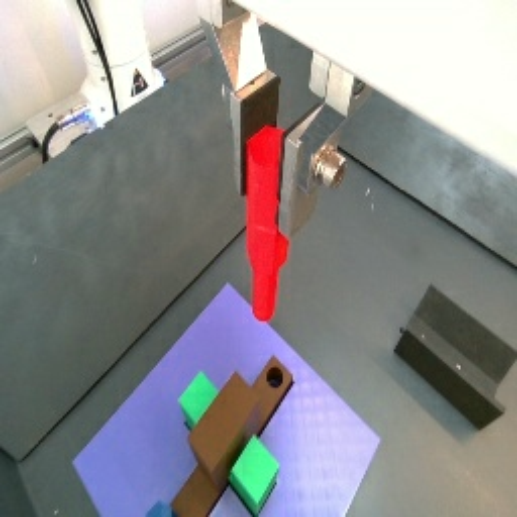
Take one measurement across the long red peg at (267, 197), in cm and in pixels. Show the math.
Physical size ~ 10.0 cm
Edge pixels: (267, 128), (267, 320)
Size in pixels = 320 - 128 = 192 px
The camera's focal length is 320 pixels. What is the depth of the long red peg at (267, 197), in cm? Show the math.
Depth = focal length * physical size / size in pixels = 320 * 10.0 / 192 = 16.7 cm
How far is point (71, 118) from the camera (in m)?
0.594
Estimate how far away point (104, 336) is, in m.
0.420
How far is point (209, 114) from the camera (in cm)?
50.3
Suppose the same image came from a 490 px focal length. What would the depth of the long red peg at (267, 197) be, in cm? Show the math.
Depth = focal length * physical size / size in pixels = 490 * 10.0 / 192 = 25.5 cm
